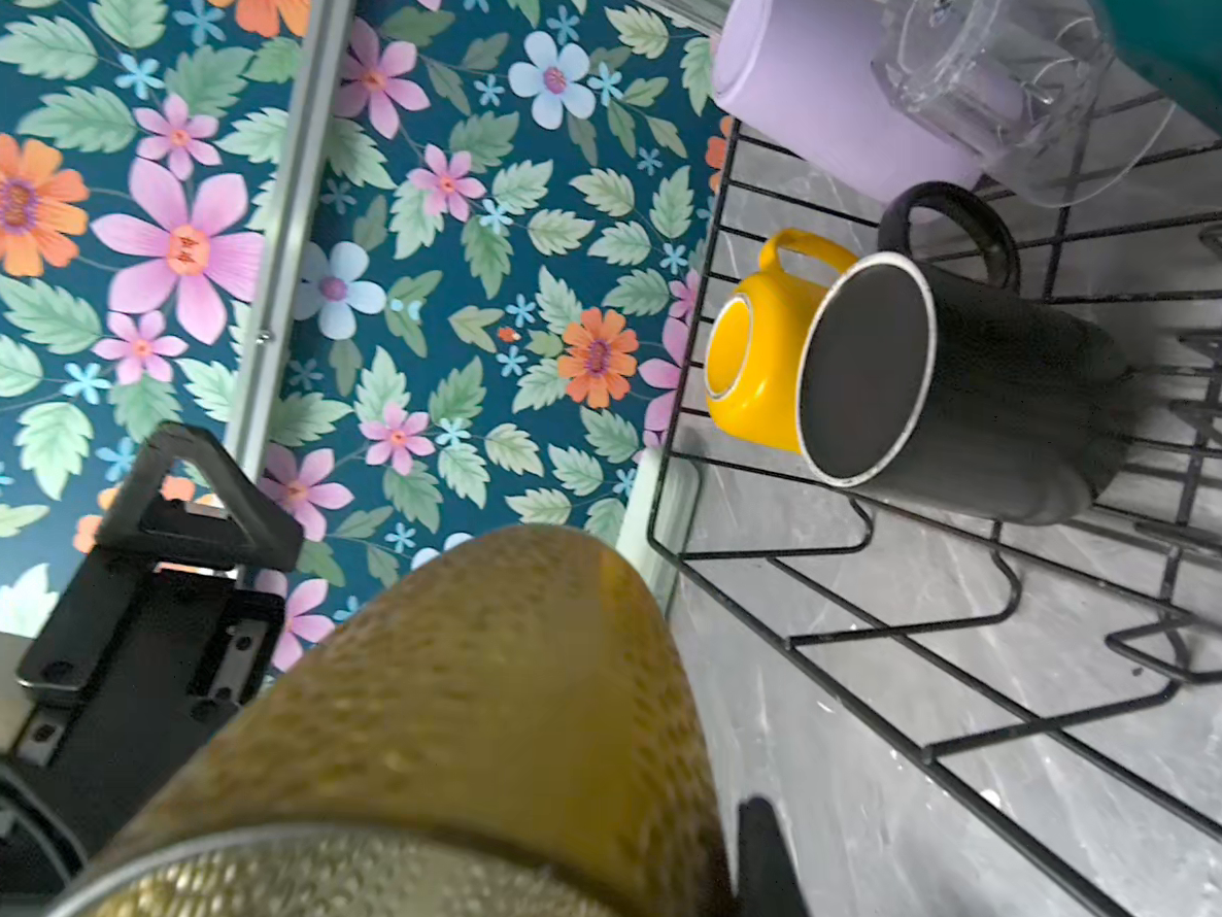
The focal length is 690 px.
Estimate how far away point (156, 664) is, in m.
0.248
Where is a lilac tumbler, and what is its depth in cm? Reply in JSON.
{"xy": [805, 32], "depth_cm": 30.2}
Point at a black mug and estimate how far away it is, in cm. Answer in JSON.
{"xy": [963, 401], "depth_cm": 21.9}
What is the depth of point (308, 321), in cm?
67.1
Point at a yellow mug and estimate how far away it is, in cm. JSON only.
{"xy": [764, 319], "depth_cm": 31.8}
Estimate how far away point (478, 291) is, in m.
0.730
